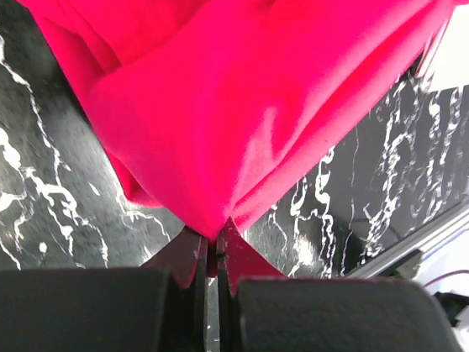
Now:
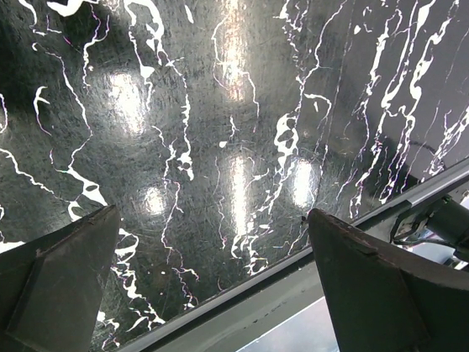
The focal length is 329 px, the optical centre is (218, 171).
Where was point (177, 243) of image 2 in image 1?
hidden
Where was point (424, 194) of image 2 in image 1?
[370, 273]
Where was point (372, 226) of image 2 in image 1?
hidden
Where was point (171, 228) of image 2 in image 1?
hidden
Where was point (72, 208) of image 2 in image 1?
hidden
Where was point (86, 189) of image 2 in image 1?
hidden
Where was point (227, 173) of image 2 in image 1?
hidden
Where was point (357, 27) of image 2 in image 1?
hidden
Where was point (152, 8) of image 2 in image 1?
[65, 192]
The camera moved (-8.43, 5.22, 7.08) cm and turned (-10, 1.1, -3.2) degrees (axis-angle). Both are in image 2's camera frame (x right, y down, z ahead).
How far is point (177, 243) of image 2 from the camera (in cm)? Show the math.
Same point in image 1: hidden, so can't triangulate
Depth ≈ 28.2 cm
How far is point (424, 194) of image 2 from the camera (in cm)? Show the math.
Same point in image 1: (370, 273)
Lens distortion: small
Without the rotation = (370, 273) rotated by (10, -1.1, 3.2) degrees = (353, 220)
Parallax in x = 353 − 424 = -71 px
Pixels from centre = 353 − 218 = 135 px
Depth = (focal length × move right − pixels from centre × move ahead) / parallax = (329 × (-8.43) − 135 × 7.08) / (-71) = (-2773.47 − 955.8) / (-71) = -3729.27 / (-71) = 52.5 cm
